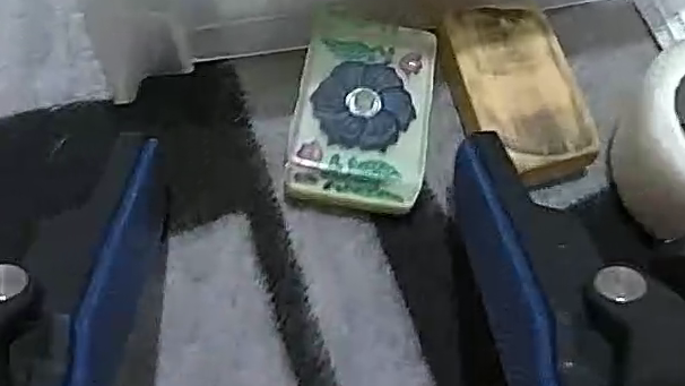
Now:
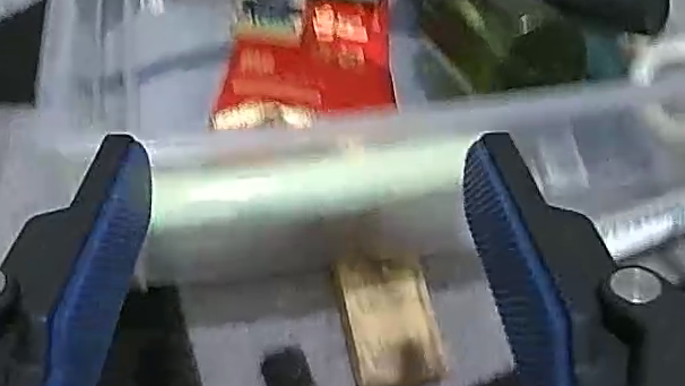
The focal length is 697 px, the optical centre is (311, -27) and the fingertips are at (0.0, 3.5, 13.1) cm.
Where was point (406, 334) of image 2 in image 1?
[540, 101]
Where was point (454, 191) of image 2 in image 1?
out of view
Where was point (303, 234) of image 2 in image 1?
out of view
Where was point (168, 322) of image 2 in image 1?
[224, 114]
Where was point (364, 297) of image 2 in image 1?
[482, 56]
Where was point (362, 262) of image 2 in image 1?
[475, 14]
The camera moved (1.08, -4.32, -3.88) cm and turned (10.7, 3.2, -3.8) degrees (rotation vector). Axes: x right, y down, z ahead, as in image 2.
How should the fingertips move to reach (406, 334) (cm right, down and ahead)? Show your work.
In image 1: (540, 101)
Lens distortion: noticeable, but triangulation still works here
With the camera's turn undone = (540, 101) rotated by (-10.7, -3.2, 3.8) degrees = (495, 253)
Shift in x = 495 - 406 = 89 px
Pixels from centre = 495 - 311 = 184 px
Depth = (focal length × move right - pixels from centre × move ahead) / shift = (697 × 1.08 - 184 × (-3.88)) / 89 = (752.76 - (-713.92)) / 89 = 1466.68 / 89 = 16.5 cm
Right of the camera ≈ 2.5 cm
Down from the camera ≈ 9.5 cm
From the fingertips = (right, down, depth) - fingertips = (2.5, 9.5, 16.5) - (0.0, 3.5, 13.1) = (2.5, 6.0, 3.4) cm
Is that point where the fingertips would close? no
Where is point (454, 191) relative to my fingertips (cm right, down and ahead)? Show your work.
In image 1: out of view, so can't triangulate
Estimated depth ≈ 17.4 cm
Right of the camera ≈ 3.8 cm
Down from the camera ≈ 5.7 cm
From the fingertips = (right, down, depth) - fingertips = (3.8, 5.7, 17.4) - (0.0, 3.5, 13.1) = (3.8, 2.2, 4.3) cm
Is that point where the fingertips would close? no
